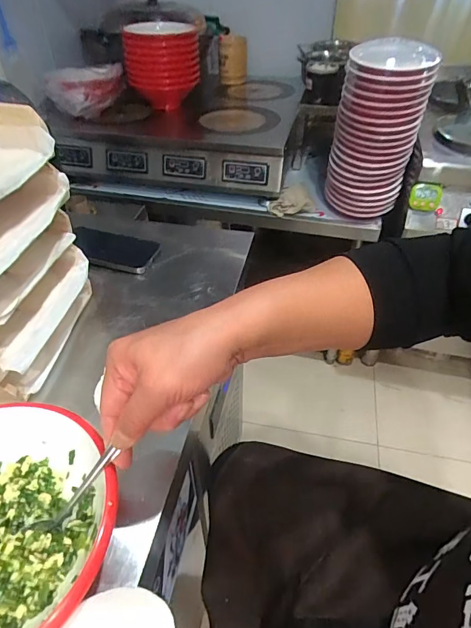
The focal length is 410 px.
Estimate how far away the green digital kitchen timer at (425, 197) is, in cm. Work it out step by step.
Opposite edges: (409, 197), (442, 197)
Physical size ≈ 7.8 cm
Size in the image = 442 - 409 = 33 px
Distance from the camera = focal length * physical size / size in the image = 410 * 7.8 / 33 = 96.9 cm
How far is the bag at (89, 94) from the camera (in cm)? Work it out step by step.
Opposite edges: (45, 93), (125, 86)
Physical size ≈ 24.0 cm
Size in the image = sqrt((125 - 45)^2 + (93 - 86)^2) = 80 px
Distance from the camera = focal length * physical size / size in the image = 410 * 24.0 / 80 = 123.0 cm
